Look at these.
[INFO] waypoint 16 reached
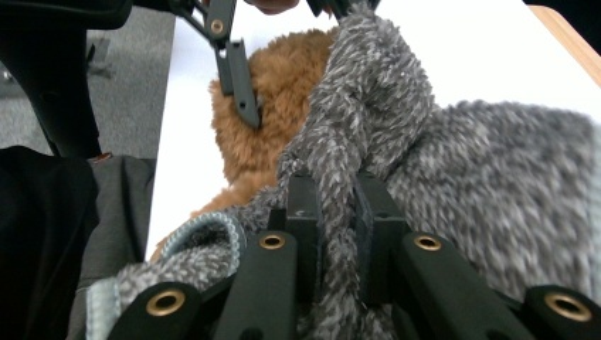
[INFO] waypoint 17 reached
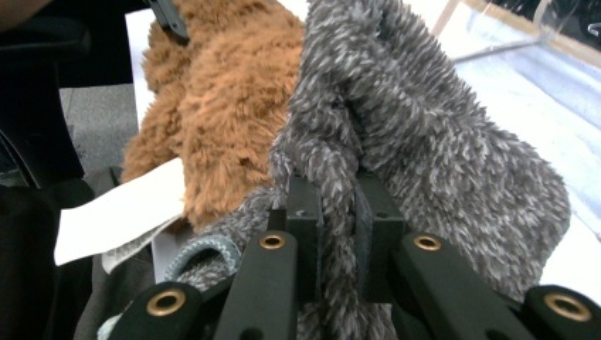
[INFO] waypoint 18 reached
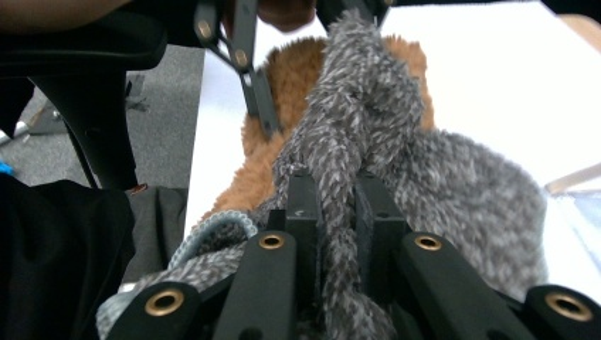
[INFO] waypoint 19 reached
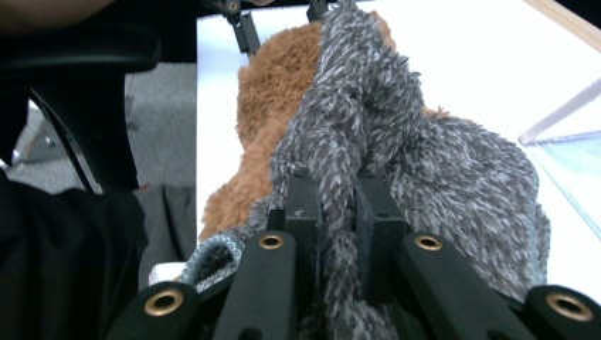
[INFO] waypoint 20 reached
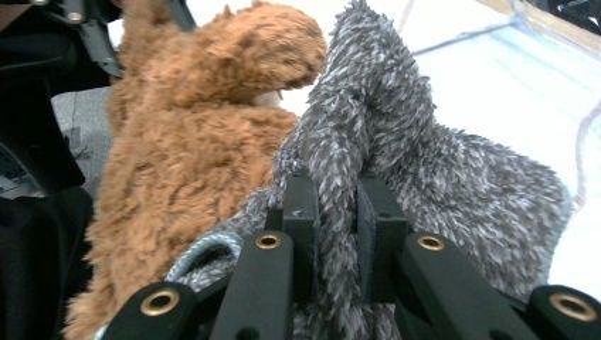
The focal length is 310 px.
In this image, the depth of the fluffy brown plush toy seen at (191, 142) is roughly 167 mm.
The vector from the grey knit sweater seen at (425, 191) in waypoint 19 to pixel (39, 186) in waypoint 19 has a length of 1366 mm.
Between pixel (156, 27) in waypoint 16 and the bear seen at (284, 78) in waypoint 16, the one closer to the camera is the bear seen at (284, 78) in waypoint 16.
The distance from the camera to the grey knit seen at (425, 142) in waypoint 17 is 96 mm.
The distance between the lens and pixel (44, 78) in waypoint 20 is 389 mm.
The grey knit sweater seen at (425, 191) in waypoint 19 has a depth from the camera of 103 mm.
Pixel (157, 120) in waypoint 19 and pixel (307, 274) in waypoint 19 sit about 1391 mm from each other.
